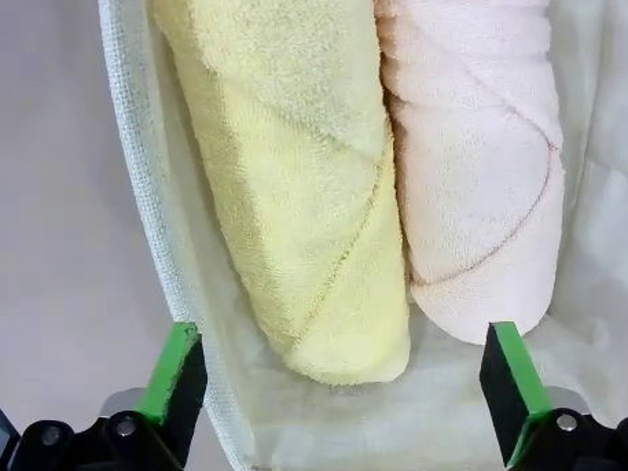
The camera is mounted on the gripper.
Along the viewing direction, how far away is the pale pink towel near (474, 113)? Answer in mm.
173 mm.
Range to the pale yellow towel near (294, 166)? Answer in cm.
17.9 cm.
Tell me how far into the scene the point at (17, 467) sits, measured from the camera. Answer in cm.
8.1 cm.
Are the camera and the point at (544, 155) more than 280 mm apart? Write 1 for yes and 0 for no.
0
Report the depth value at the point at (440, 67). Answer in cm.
16.7 cm.
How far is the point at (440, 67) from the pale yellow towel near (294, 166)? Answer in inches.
2.5 in.
